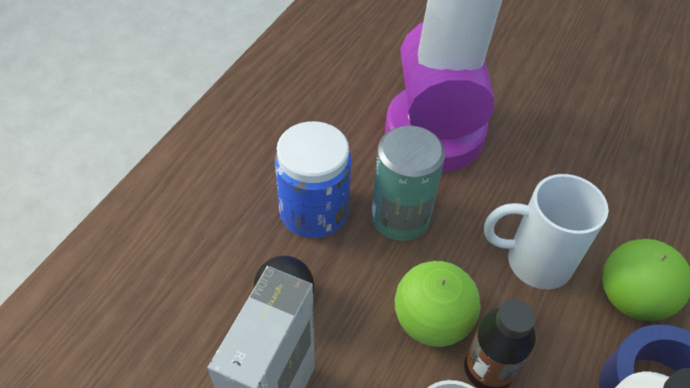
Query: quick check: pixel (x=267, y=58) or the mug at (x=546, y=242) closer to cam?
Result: the mug at (x=546, y=242)
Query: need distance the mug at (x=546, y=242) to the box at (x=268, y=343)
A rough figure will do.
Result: 12 in
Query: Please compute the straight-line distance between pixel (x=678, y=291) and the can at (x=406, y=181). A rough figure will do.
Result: 11 in
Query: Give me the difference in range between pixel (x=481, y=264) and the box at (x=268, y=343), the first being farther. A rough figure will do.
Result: 9 in
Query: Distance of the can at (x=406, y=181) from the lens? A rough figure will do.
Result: 25 in
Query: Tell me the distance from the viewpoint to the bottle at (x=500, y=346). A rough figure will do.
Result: 22 in
